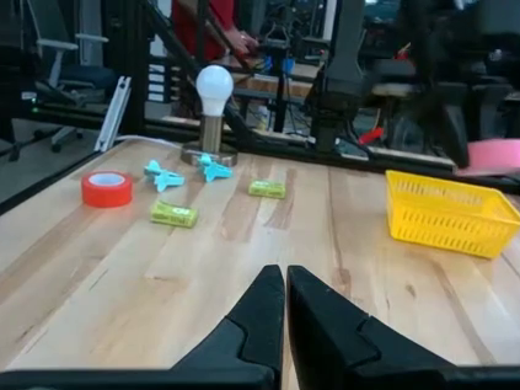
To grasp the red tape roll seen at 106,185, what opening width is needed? Probably around 5.7 centimetres.
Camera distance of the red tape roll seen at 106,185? That's 48.5 centimetres.
